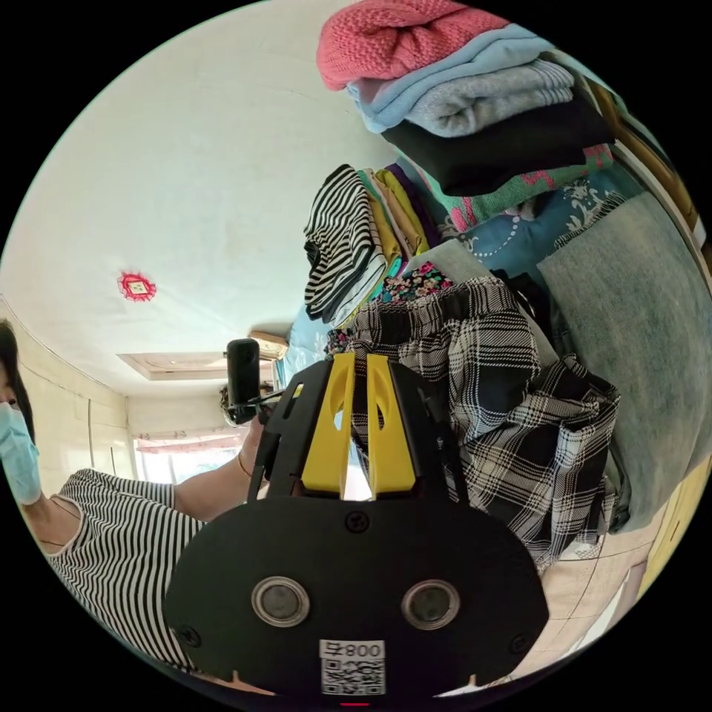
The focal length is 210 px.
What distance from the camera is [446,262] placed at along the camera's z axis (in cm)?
19.6

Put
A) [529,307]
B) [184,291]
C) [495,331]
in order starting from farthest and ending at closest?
[184,291], [529,307], [495,331]

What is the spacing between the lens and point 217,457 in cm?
320.0

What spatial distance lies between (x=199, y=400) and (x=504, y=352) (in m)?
4.40

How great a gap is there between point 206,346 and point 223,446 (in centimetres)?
269.5

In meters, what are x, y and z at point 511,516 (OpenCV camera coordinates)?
(0.142, 0.143, 0.127)

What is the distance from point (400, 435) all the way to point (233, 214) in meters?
0.92

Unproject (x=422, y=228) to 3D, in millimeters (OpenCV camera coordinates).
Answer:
(127, -258, 345)

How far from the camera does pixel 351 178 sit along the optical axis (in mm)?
370

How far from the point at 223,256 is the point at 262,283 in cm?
28.9

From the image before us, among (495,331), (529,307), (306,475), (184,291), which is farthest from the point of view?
(184,291)

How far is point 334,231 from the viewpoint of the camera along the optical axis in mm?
461

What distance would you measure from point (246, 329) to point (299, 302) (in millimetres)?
537

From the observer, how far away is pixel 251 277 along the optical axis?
38.10 inches

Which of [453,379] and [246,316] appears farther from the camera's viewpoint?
[246,316]

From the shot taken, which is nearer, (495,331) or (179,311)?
(495,331)

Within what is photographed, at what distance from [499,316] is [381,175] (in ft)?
1.68

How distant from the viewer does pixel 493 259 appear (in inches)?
12.20

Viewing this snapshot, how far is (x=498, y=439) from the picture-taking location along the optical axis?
14.6 cm

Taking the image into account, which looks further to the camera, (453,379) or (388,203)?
(388,203)

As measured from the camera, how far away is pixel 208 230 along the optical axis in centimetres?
60.9

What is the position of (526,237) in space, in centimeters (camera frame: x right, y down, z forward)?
(29.2, -21.4, 24.8)

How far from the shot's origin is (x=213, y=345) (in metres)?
1.60
